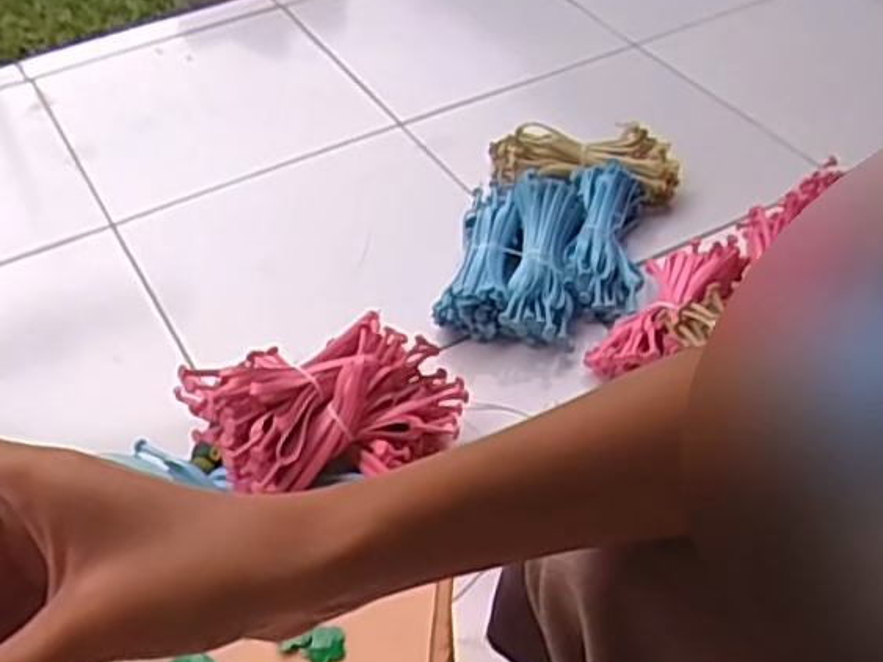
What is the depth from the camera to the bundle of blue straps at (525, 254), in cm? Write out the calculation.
Opposite edges: (433, 304), (637, 304)
True size across the line of sight ≈ 22.4 cm
Apparent size = 637 − 433 = 204 px
Focal length ≈ 930 px
Distance from the camera = focal length × true size / apparent size = 930 × 22.4 / 204 = 102.1 cm
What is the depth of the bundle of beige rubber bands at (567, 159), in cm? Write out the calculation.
Opposite edges: (489, 144), (680, 180)
True size across the line of sight ≈ 23.2 cm
Apparent size = √((680 − 489)² + (180 − 144)²) = 194 px
Distance from the camera = focal length × true size / apparent size = 930 × 23.2 / 194 = 111.2 cm
